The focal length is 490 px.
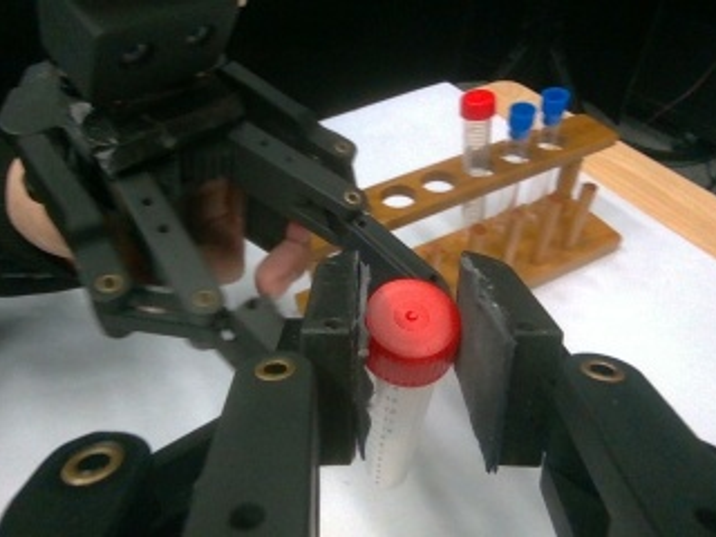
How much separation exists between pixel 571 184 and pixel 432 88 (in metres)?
0.267

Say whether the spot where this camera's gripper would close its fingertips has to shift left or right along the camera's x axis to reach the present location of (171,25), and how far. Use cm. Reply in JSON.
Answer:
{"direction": "left", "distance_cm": 6.3}

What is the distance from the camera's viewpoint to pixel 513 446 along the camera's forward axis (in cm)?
7.4

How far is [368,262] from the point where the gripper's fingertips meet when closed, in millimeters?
44

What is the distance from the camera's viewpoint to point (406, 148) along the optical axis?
1.590 feet

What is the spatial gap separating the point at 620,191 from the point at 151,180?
0.439 metres

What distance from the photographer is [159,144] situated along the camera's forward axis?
14.7 cm

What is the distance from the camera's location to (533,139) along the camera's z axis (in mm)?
329

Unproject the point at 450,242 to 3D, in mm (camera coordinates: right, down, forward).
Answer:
(70, -19, 367)

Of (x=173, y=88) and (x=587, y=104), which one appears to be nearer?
(x=173, y=88)

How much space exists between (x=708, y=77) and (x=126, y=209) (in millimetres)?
1590

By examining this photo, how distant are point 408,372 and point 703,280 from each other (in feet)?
1.146

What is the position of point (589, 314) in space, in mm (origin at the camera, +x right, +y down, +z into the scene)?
(159, 32, 332)

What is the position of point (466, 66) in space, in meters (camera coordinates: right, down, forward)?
(0.345, -0.642, 1.535)

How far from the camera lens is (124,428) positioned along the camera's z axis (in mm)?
295

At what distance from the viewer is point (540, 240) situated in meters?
0.331

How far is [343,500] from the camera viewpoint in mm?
258

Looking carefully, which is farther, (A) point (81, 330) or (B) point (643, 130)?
(B) point (643, 130)

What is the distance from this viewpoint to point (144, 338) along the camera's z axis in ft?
1.120

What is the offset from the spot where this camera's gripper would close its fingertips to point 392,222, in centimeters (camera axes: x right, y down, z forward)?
(1.1, -3.3, 17.3)

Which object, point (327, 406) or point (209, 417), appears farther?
point (209, 417)

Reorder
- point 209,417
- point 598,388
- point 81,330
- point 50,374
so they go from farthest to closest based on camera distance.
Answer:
point 81,330 → point 50,374 → point 209,417 → point 598,388

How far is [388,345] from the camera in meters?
0.091

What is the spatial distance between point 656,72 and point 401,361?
1.585 metres

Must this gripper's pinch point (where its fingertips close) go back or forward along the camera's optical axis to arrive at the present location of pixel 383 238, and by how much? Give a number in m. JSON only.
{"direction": "forward", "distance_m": 0.042}

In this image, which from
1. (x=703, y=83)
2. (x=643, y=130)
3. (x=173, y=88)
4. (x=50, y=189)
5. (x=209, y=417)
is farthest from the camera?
(x=643, y=130)

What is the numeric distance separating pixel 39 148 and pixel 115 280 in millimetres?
44
